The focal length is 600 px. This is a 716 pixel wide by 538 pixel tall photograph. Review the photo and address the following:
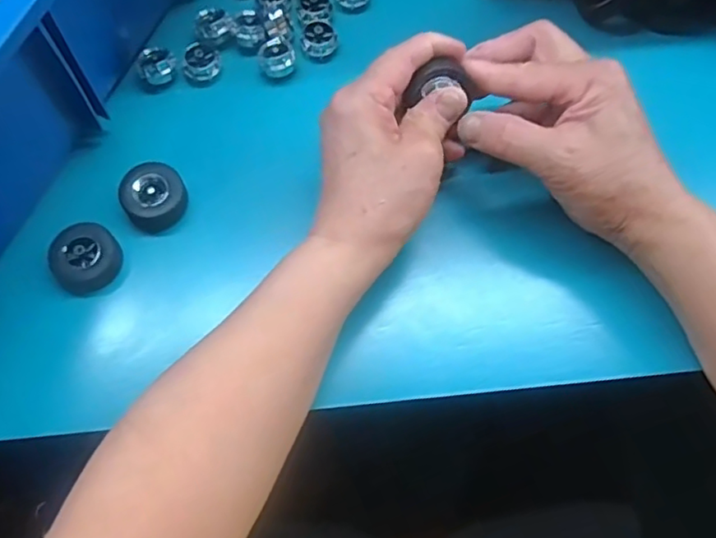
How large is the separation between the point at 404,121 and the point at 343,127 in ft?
0.14

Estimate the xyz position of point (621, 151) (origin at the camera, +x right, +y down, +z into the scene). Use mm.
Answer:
(130, -58, 308)

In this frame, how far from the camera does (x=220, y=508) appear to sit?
10.53 inches

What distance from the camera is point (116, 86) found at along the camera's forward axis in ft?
1.27

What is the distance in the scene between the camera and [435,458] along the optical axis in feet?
1.83

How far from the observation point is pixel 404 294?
346mm

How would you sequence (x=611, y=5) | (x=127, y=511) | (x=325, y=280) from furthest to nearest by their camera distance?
(x=611, y=5)
(x=325, y=280)
(x=127, y=511)

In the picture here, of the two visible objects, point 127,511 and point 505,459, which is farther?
point 505,459

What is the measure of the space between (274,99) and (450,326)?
0.19m

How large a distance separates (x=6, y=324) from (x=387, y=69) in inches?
10.17

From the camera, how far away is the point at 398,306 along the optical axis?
34.4 cm

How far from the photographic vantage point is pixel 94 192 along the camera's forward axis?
35.7cm

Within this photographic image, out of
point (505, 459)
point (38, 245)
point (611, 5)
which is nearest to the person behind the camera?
point (38, 245)

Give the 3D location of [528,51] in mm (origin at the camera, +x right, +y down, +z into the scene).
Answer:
(94, -119, 341)

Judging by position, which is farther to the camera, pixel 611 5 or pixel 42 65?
pixel 611 5

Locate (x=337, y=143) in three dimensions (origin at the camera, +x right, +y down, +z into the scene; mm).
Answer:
(-11, -61, 300)

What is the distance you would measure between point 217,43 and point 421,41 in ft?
0.50

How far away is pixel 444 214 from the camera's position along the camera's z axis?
369 millimetres

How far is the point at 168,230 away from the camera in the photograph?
14.32 inches

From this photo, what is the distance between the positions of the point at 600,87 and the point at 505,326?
13.5 cm

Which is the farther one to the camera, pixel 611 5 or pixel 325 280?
pixel 611 5

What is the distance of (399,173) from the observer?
297 millimetres
